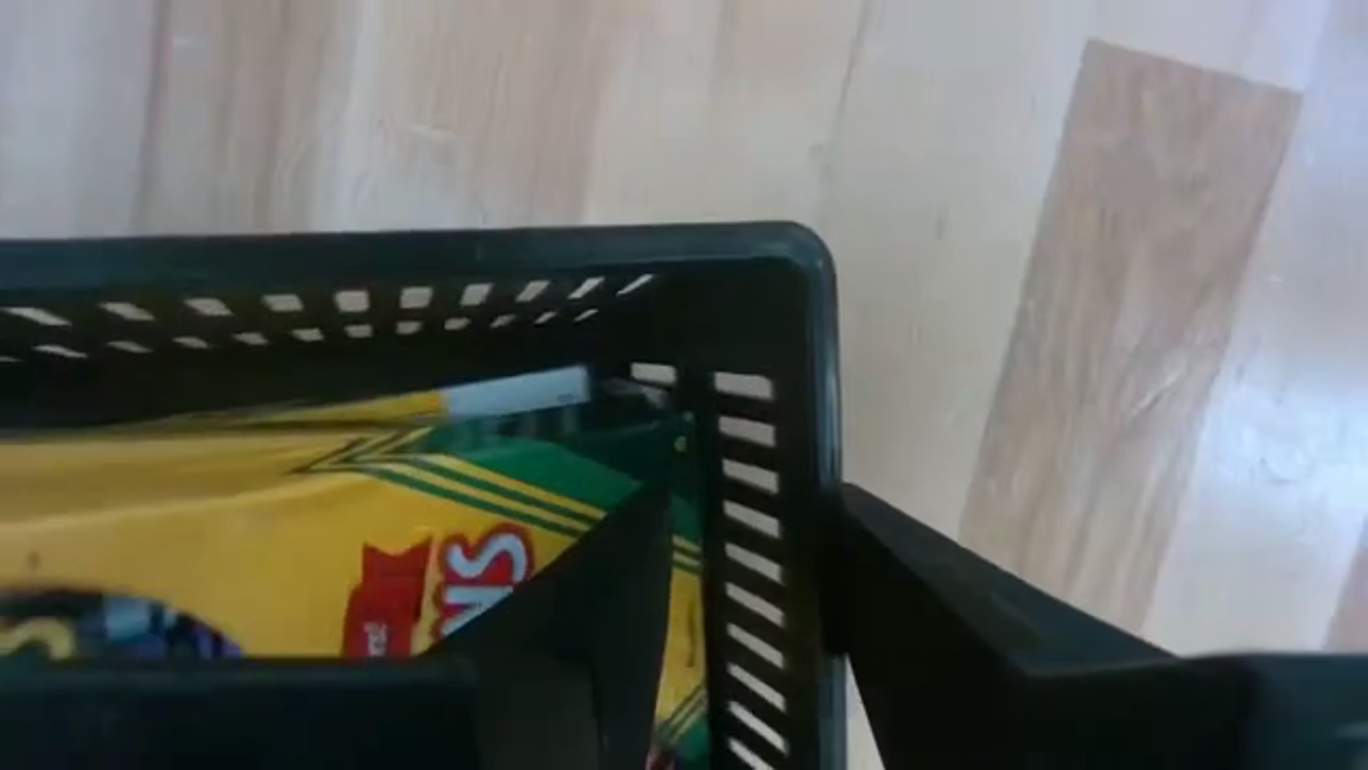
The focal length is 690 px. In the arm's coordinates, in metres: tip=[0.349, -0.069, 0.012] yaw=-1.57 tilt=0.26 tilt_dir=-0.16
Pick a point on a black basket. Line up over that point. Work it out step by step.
Black basket: pixel (159, 328)
Spot straight below the gripper: (752, 512)
Offset right in the image ≈ -0.079 m
Offset up in the image ≈ 0.030 m
Image right, in the arm's axes = (cos(yaw), sin(yaw)) = (cos(-1.57), sin(-1.57)) = (0.001, -1.000)
Image up, in the arm's axes = (-sin(yaw), cos(yaw)) = (1.000, 0.001)
Move = offset right × image right + offset up × image up = -0.079 × (0.001, -1.000) + 0.030 × (1.000, 0.001) = (0.030, 0.079) m
Target = tip + move = (0.349, -0.069) + (0.030, 0.079) = (0.379, 0.010) m
Distance to move = √(0.030² + 0.079²) = 0.085 m
Already lined up (within 0.02 m)? 0.085 ≥ 0.02, so no
